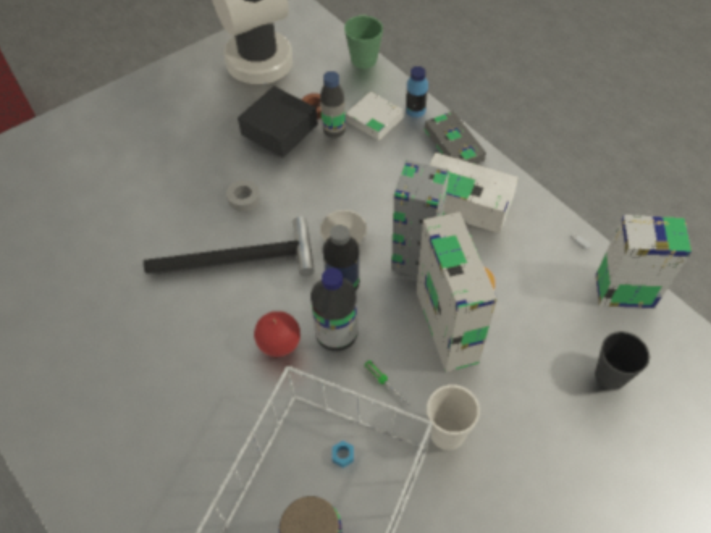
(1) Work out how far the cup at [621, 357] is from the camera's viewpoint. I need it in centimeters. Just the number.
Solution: 111
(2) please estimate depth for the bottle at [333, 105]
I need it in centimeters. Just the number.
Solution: 135
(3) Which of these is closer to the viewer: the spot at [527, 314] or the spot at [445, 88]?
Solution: spot at [527, 314]
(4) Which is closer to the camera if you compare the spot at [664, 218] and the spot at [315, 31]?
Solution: spot at [664, 218]
